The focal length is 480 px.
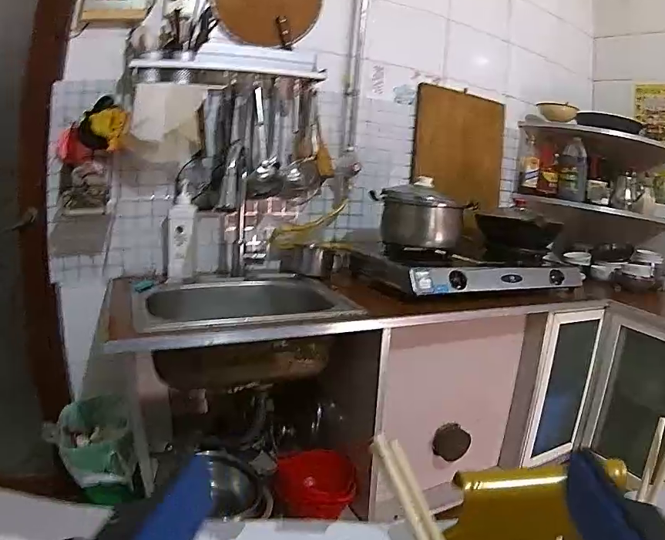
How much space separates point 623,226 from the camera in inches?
76.58

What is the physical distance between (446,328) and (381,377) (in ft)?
0.801

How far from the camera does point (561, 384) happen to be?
144.6 centimetres

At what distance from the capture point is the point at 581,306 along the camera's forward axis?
1399mm

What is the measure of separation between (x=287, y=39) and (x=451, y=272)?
90.1 cm

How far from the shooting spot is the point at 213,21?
1.297m

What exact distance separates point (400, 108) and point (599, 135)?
2.787 ft

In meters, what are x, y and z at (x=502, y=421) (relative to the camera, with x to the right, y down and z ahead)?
(0.559, 0.495, 1.441)

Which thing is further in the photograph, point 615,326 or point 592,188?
point 592,188

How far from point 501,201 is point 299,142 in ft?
3.100

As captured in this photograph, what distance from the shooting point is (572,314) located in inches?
54.64

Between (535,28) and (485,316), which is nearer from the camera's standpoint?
(485,316)

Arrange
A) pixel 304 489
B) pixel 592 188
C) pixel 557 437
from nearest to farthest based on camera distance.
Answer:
pixel 304 489, pixel 557 437, pixel 592 188

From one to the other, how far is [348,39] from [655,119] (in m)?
1.429

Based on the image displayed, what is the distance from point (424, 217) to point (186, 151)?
0.694 meters

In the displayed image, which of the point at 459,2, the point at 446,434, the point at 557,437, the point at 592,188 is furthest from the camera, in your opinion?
the point at 592,188

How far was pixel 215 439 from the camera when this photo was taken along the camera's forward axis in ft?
4.333

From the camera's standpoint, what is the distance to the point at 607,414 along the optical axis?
4.806 ft

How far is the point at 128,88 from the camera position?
1.216 metres

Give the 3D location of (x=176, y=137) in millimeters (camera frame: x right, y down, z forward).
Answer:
(-430, -369, 1229)

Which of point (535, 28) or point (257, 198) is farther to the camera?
point (535, 28)

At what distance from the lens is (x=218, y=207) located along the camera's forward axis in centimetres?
112.2

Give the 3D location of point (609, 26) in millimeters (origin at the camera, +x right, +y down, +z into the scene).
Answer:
(1352, -1308, 1911)
